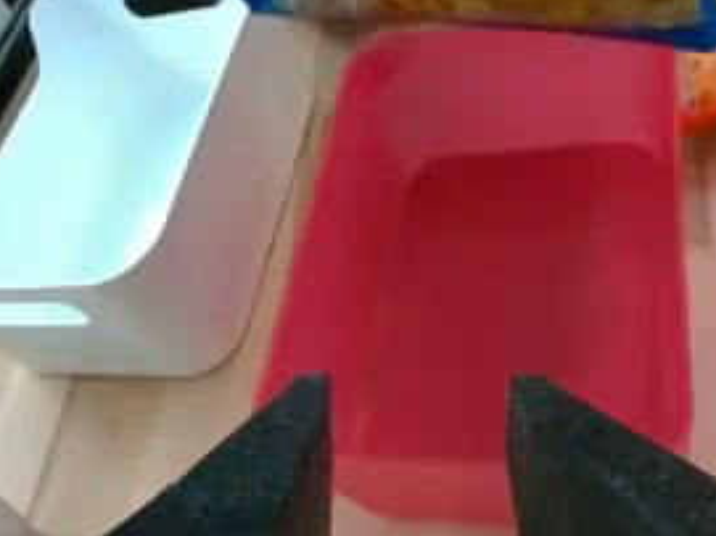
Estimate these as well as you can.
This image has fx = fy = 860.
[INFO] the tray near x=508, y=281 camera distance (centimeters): 33.8
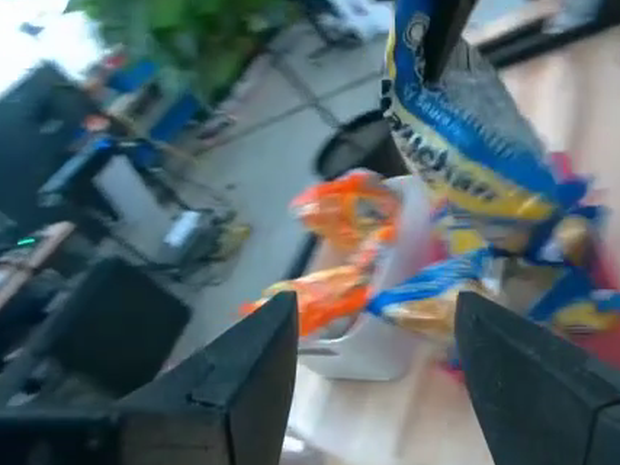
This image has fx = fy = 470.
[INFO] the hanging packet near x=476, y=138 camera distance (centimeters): 20.5
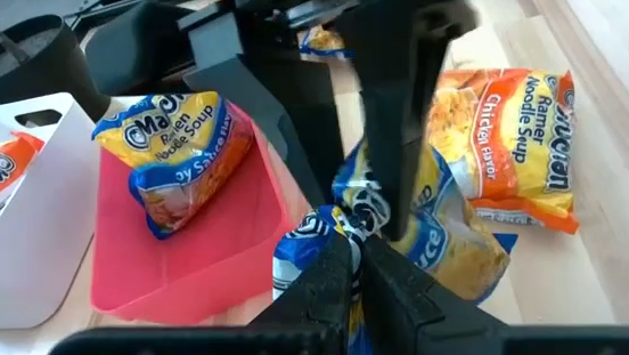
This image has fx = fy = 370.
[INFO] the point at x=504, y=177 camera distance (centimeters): 22.5
